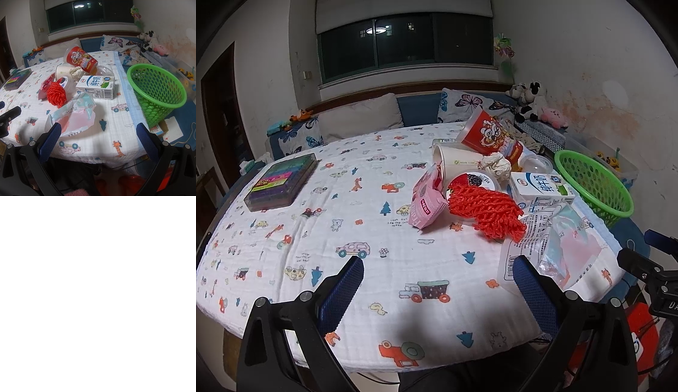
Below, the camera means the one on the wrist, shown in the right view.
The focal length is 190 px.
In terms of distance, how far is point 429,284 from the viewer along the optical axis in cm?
19.7

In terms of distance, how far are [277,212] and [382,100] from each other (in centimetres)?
107.1

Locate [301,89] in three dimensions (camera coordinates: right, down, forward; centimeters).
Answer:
(-123.5, -106.9, 110.9)

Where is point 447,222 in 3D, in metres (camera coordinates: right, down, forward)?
(0.016, 0.024, 0.270)

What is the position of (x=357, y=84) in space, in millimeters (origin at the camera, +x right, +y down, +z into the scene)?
(-841, -1296, 1551)

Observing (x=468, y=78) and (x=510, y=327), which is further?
(x=468, y=78)

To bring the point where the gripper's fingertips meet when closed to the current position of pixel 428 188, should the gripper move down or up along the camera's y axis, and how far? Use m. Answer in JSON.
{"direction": "up", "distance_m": 0.057}

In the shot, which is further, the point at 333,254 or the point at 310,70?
the point at 310,70

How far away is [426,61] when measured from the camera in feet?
5.323

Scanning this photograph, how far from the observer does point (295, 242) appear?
0.799 feet

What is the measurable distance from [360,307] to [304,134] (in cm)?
141.2

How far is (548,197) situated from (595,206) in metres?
0.156

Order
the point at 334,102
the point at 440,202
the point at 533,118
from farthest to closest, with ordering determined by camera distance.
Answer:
the point at 334,102
the point at 533,118
the point at 440,202

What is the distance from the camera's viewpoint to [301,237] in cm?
25.2

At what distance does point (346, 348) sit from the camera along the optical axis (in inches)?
5.23

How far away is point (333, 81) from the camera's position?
58.12 inches

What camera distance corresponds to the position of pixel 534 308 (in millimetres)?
73

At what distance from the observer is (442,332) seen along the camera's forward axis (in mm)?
153

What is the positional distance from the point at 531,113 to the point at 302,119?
5.931 ft

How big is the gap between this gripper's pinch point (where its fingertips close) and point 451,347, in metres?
0.103

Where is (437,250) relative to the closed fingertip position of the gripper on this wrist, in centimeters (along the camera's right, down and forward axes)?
(0.2, 2.3, 10.3)

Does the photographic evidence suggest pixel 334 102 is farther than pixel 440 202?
Yes

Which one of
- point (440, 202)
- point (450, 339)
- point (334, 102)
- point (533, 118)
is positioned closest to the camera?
point (450, 339)

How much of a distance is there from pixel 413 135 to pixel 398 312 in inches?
20.71

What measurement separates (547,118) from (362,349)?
58.16 inches

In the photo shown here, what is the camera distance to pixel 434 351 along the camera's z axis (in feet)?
0.451

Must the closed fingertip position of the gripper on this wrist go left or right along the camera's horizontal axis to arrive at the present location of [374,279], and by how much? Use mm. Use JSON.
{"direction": "left", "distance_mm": 74}
